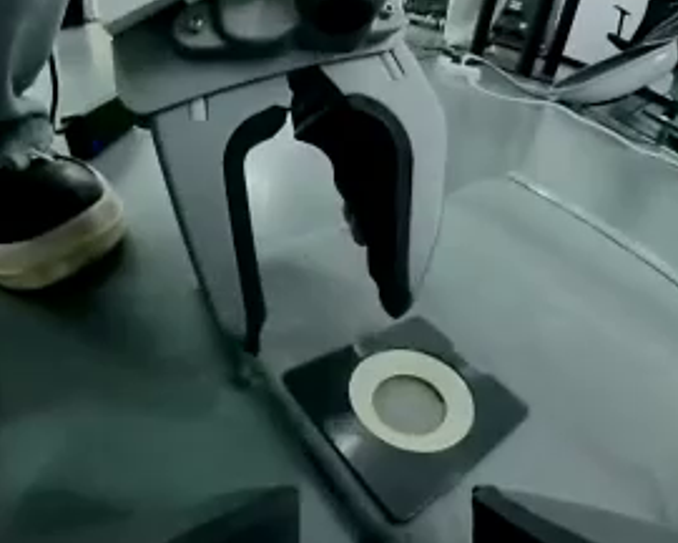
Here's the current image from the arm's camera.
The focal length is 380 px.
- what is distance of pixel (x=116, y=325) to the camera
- The camera is 20cm from pixel (x=116, y=325).
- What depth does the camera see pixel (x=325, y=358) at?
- Around 20cm.
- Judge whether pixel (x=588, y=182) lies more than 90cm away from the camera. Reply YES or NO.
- NO.
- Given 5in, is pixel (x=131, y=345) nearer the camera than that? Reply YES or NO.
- NO.
